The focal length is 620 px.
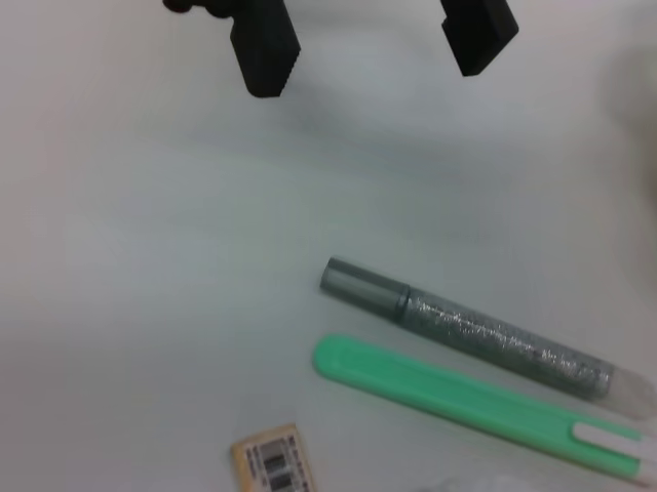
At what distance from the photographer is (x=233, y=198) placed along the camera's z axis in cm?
26.0

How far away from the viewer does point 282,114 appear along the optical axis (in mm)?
288

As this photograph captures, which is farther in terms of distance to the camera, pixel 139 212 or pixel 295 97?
pixel 295 97

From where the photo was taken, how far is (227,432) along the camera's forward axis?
211 millimetres

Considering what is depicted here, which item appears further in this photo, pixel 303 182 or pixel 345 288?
pixel 303 182

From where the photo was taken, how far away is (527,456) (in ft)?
0.727

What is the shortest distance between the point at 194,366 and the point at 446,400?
3.54 inches

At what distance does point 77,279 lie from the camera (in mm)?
232

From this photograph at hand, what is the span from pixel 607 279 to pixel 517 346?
6.3 centimetres

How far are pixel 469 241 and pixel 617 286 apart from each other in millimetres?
65

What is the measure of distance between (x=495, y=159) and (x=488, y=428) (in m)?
0.130

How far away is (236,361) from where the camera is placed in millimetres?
224

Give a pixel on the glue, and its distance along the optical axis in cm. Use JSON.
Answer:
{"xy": [473, 332], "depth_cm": 23.3}

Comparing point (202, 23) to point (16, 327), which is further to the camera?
point (202, 23)

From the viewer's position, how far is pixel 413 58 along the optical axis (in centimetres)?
31.9

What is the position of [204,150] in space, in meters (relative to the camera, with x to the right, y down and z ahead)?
(-0.057, -0.042, 0.271)

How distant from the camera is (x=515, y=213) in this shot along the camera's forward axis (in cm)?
27.8

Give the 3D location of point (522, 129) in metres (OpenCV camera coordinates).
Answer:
(0.091, -0.057, 0.304)
